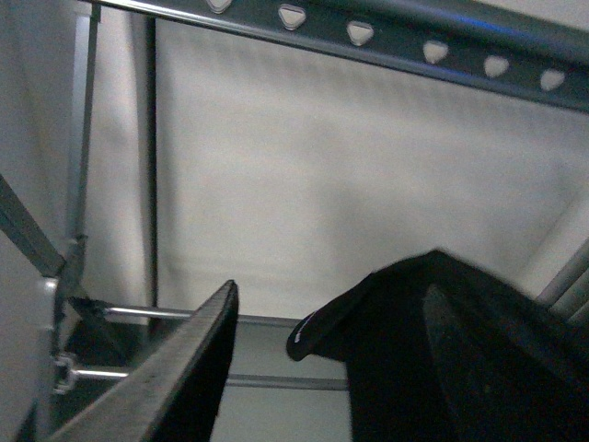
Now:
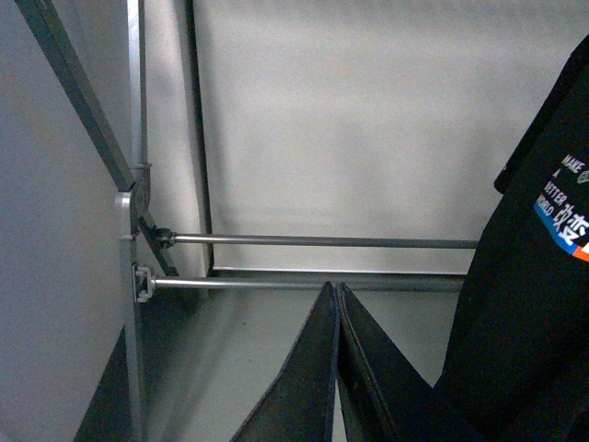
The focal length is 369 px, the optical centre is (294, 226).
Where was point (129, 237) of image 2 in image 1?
[50, 327]
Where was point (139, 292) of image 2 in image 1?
[57, 382]
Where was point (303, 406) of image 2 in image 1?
on the gripper
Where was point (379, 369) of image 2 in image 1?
on the gripper
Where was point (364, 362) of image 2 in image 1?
on the gripper
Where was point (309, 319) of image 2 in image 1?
on the gripper
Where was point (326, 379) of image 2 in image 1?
on the gripper
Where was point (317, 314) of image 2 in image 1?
on the gripper
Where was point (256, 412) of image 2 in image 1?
on the gripper
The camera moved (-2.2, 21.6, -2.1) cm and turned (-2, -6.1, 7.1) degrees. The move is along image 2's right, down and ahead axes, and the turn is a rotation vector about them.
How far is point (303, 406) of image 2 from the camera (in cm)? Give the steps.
Match in image 1: it moves with the camera, so can't triangulate
Depth by eye ~ 6.1 cm
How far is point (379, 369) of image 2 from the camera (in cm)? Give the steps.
Match in image 1: it moves with the camera, so can't triangulate
Depth by eye ~ 6.9 cm
